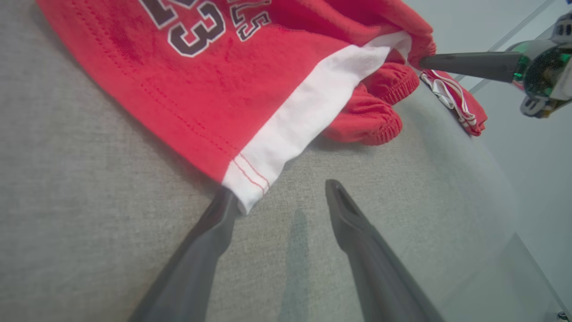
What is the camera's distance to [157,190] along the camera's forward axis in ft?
0.316

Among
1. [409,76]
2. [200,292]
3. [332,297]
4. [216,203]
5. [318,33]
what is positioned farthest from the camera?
[409,76]

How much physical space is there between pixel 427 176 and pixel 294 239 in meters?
0.176

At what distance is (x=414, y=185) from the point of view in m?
0.204

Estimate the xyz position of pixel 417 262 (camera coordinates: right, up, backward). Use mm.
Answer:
(100, -79, -164)

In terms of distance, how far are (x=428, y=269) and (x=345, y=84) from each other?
0.154m

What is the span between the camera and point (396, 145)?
0.217 metres

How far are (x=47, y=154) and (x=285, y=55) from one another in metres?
0.118

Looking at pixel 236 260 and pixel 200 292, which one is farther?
pixel 236 260

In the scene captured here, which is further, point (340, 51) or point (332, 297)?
point (340, 51)

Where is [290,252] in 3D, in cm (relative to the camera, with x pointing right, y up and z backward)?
(0.3, -5.1, -11.8)

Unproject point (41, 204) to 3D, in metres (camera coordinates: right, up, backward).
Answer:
(-0.087, -0.017, -0.075)

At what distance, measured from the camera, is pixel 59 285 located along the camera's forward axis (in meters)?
0.069

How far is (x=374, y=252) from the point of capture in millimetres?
66

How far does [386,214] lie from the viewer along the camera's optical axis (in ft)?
0.554

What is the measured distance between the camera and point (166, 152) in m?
0.106

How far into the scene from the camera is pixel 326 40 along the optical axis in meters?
0.142

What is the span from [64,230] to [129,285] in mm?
30

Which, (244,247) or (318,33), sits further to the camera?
(318,33)

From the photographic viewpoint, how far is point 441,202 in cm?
21.8

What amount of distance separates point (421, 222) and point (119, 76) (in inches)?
9.10

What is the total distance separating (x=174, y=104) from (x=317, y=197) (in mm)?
97

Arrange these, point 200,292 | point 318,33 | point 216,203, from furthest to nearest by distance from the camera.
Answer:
point 318,33, point 216,203, point 200,292
